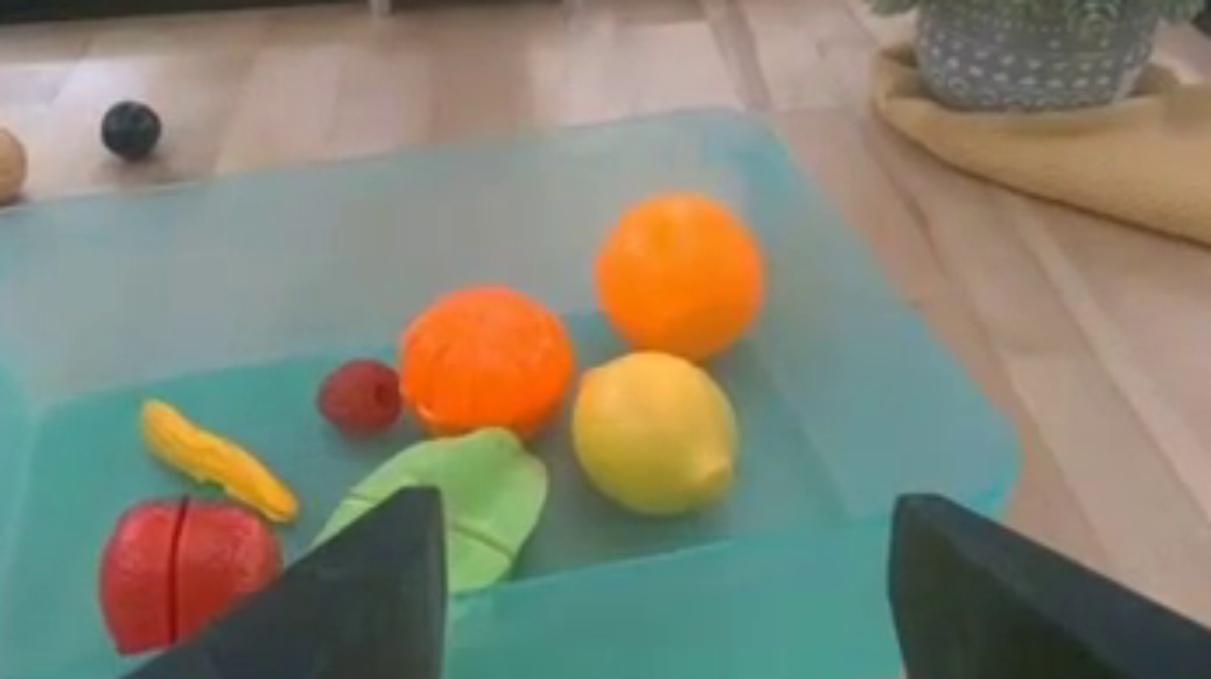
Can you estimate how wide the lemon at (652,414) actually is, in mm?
44 mm

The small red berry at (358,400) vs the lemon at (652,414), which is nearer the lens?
the lemon

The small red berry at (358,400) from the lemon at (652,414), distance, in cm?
9.7 cm

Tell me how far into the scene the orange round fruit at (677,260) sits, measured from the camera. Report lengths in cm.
34.2 cm

